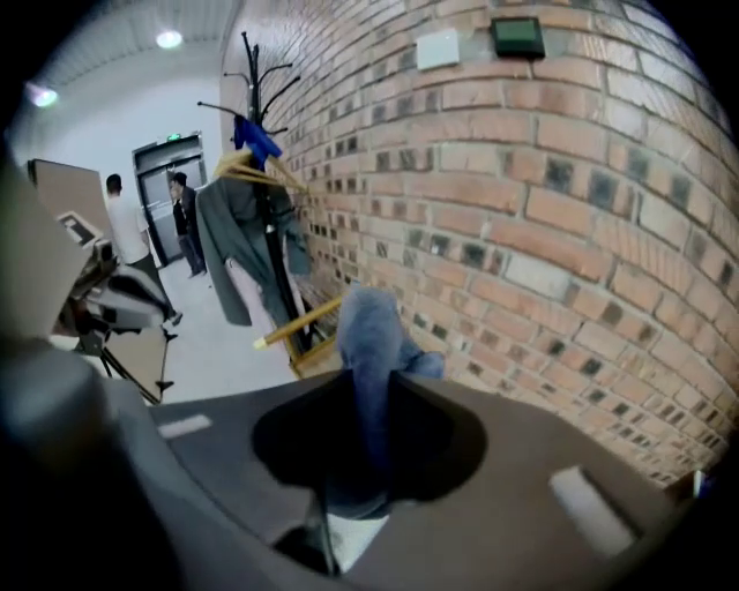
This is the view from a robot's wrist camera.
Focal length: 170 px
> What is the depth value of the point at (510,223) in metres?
Measured from the camera, the point at (510,223) is 0.249 m away.
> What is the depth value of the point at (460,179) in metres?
Measured from the camera, the point at (460,179) is 0.279 m away.
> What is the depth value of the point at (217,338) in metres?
Measured from the camera, the point at (217,338) is 1.351 m away.
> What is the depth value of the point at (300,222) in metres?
Measured from the camera, the point at (300,222) is 0.828 m away.
